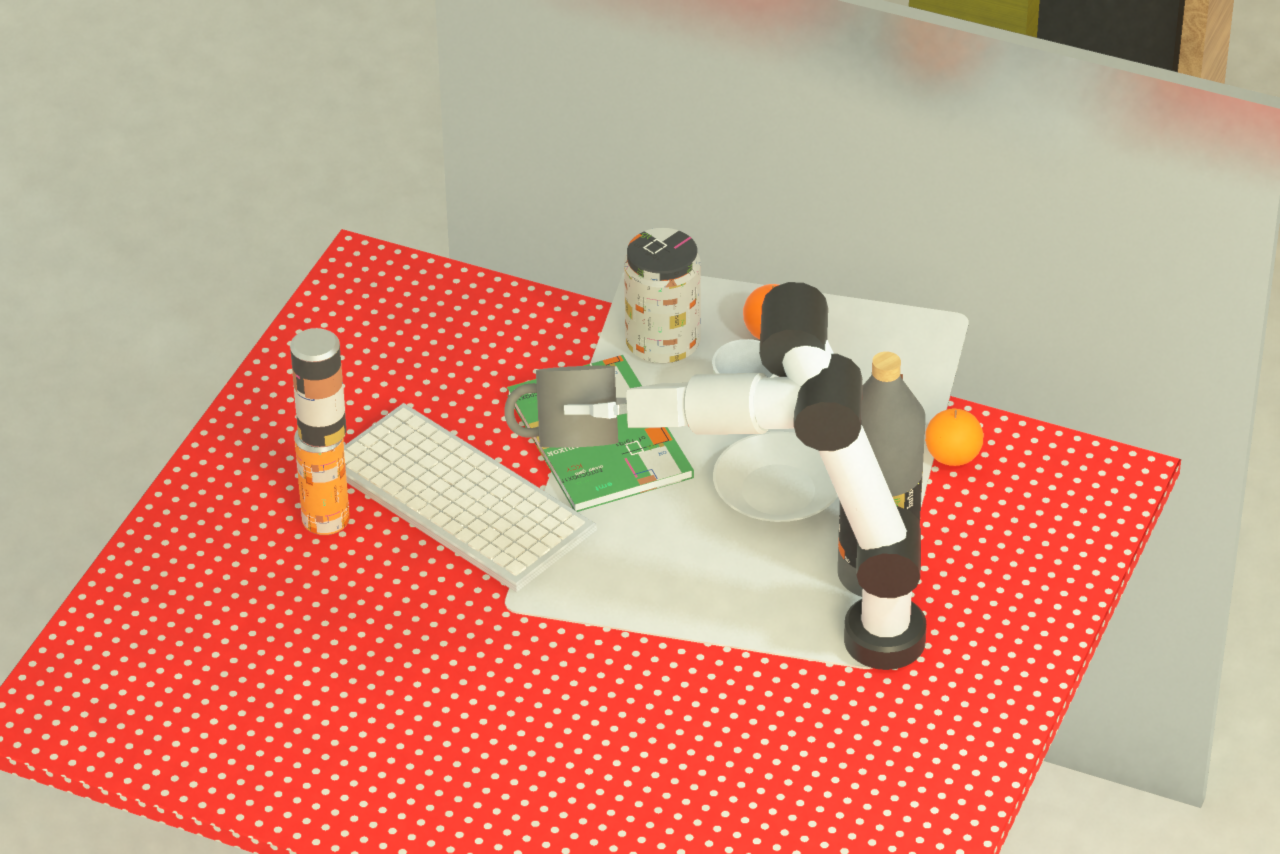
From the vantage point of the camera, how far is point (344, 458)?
4409mm

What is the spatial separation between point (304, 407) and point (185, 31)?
95.23 inches

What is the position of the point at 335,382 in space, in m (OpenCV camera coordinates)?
(-0.328, -0.048, 4.311)

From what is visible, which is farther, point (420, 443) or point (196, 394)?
point (196, 394)

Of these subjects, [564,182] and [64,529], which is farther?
[64,529]

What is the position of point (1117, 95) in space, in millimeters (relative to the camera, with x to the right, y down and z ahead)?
(553, -384, 4632)

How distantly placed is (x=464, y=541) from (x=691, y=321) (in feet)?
1.347

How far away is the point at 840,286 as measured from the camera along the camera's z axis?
5.003 meters

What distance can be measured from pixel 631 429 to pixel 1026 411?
2.200ft

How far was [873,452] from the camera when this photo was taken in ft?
13.867

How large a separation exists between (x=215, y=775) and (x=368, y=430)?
53.1 centimetres

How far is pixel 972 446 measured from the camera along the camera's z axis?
4495 millimetres

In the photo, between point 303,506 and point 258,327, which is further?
point 258,327

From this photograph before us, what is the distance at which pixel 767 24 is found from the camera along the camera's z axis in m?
4.776

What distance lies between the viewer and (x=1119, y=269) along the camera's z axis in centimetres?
480.1

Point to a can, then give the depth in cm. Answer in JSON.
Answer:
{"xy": [322, 487], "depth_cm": 440.4}

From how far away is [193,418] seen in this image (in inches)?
233.62

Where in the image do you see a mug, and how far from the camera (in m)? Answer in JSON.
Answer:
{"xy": [561, 394], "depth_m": 4.081}

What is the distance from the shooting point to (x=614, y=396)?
410.8 cm
